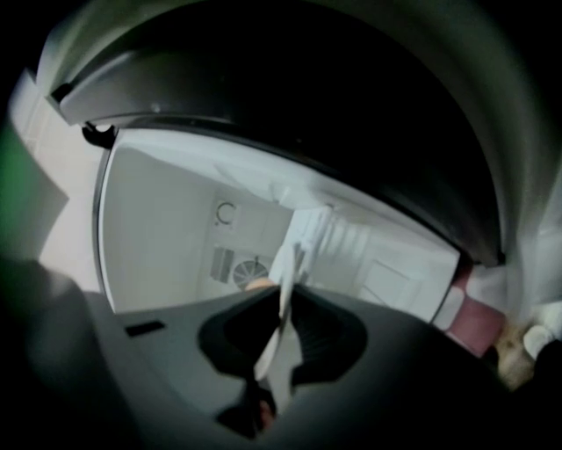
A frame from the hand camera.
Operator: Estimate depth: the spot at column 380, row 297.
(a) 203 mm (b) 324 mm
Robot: a
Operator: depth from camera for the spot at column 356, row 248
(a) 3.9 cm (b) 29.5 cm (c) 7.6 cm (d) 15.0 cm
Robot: b
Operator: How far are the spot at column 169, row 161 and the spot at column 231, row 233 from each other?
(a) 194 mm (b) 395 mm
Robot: a
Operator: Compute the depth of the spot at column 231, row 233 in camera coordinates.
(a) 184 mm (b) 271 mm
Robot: b
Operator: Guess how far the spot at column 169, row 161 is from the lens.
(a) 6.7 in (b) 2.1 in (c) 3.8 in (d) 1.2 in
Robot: c
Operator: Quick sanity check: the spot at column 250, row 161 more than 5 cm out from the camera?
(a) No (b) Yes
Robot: b
